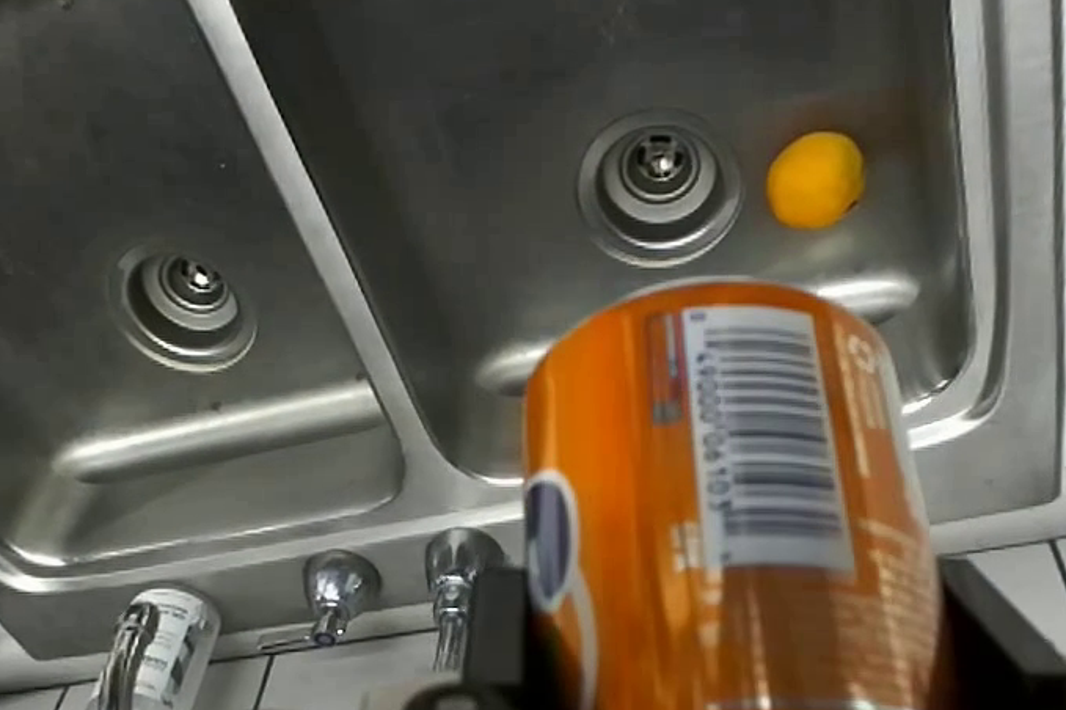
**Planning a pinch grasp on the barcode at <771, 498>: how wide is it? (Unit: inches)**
It's about 0.7 in across.

